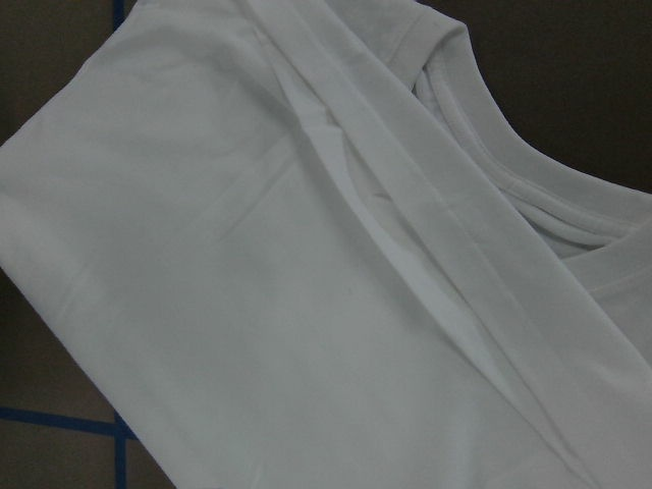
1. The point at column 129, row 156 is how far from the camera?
around 33.6 centimeters
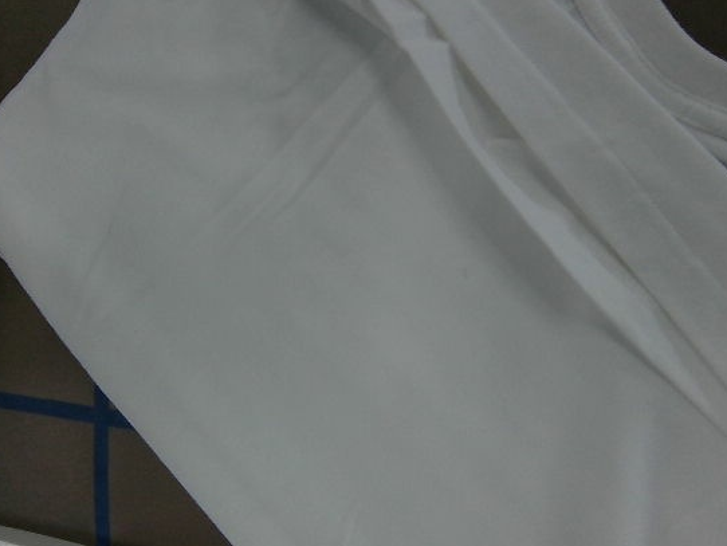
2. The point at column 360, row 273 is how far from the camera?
around 30.2 centimeters
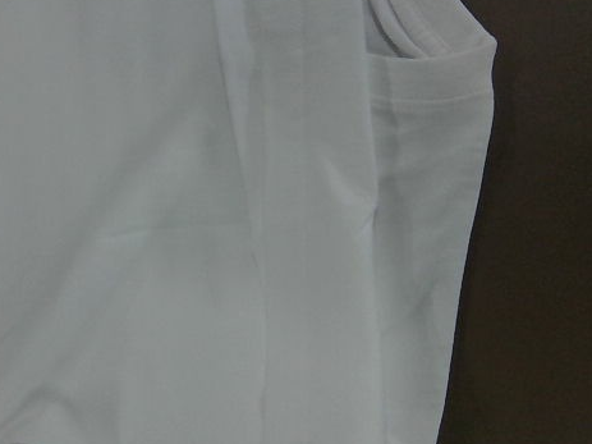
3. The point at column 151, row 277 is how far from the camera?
around 32.2 centimeters
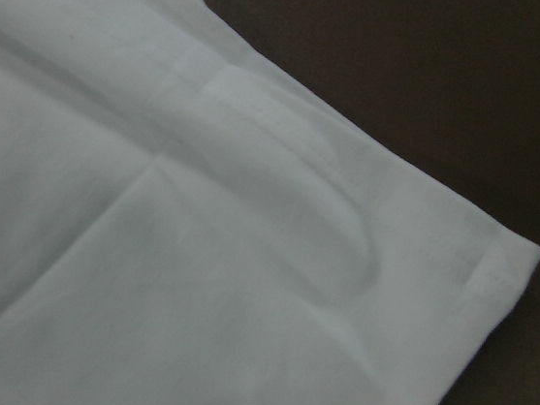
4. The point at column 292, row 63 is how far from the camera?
around 17.2 centimeters
